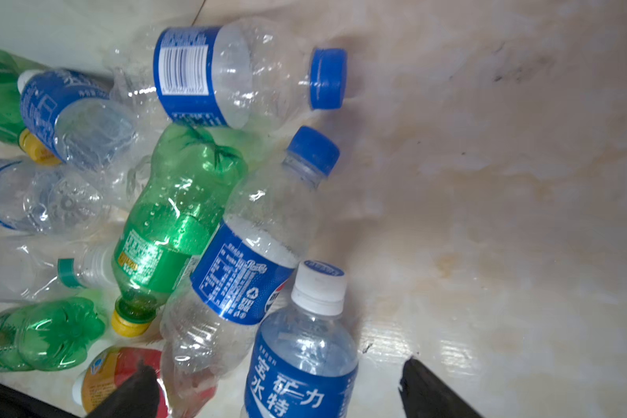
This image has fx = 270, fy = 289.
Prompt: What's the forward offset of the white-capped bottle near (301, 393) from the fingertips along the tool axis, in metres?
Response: About 0.023 m, forward only.

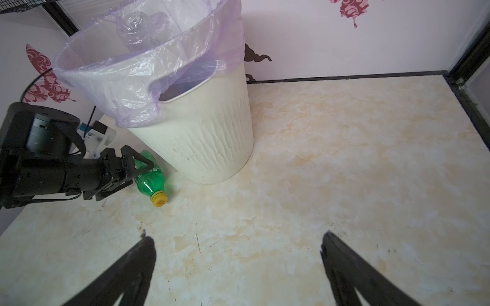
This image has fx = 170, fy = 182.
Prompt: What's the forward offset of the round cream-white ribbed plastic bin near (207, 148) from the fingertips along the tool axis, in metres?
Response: About 0.196 m, forward only.

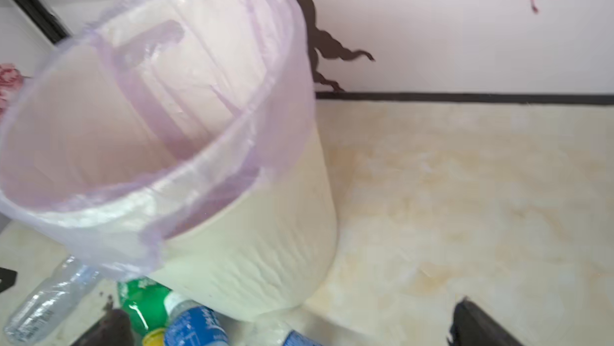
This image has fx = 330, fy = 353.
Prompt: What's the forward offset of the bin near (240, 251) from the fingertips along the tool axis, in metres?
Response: About 0.141 m, forward only.

